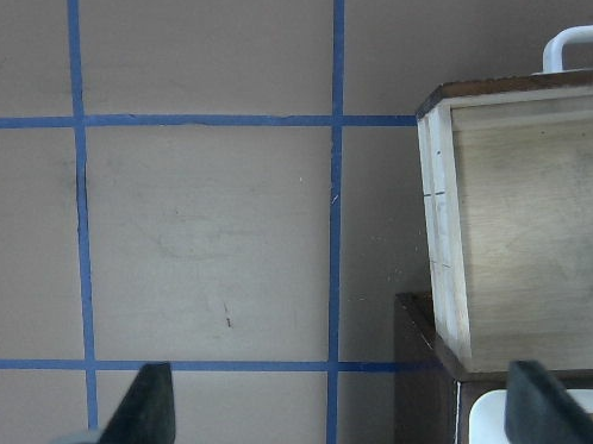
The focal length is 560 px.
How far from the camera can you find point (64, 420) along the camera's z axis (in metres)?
0.554

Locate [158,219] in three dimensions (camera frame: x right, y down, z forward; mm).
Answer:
(-131, -2, 530)

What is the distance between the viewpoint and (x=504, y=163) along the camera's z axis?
0.406 metres

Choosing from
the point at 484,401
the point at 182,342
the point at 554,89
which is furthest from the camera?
the point at 182,342

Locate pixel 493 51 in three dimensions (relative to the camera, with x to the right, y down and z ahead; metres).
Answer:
(0.179, -0.155, 0.507)

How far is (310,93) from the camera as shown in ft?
1.688

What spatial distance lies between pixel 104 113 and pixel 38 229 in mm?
128

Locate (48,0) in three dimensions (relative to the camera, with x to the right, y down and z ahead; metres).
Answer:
(-0.225, -0.201, 0.509)

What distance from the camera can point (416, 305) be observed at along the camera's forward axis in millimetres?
491

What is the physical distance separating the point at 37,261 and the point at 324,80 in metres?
0.323

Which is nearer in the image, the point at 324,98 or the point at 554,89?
the point at 554,89

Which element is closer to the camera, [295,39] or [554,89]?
[554,89]

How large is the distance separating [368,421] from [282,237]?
0.666 ft

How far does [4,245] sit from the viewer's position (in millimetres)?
536

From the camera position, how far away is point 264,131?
519 millimetres

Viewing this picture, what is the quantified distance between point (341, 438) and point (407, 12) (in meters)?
0.411

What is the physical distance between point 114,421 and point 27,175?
0.475 m

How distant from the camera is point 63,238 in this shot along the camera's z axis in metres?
0.534

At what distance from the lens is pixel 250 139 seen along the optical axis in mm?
520

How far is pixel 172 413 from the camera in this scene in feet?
0.471

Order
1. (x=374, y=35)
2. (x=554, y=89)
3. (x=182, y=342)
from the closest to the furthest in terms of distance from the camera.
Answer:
(x=554, y=89) < (x=374, y=35) < (x=182, y=342)

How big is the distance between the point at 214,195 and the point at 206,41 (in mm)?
141

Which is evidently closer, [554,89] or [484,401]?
[484,401]
